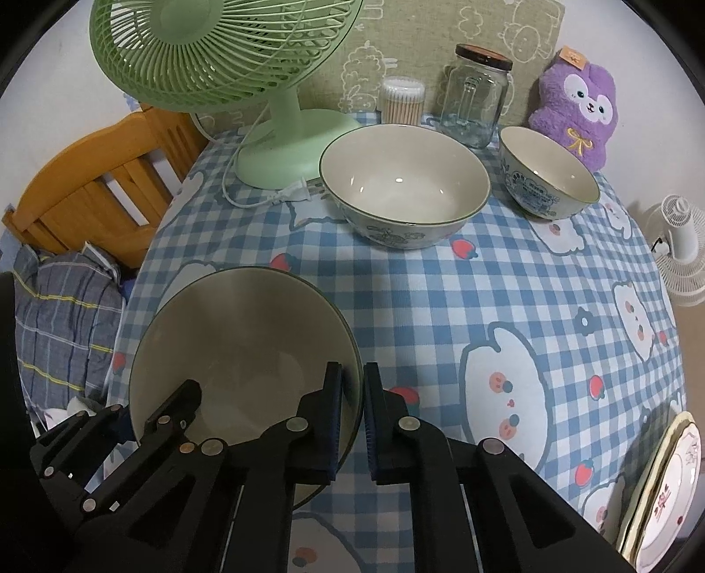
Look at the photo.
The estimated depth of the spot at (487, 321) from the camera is 19.5 cm.
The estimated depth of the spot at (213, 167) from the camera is 29.8 cm.
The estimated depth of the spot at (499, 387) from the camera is 17.2 cm.
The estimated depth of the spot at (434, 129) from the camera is 32.2 cm.
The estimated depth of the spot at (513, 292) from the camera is 20.5 cm.
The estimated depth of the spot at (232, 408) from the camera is 15.2 cm.
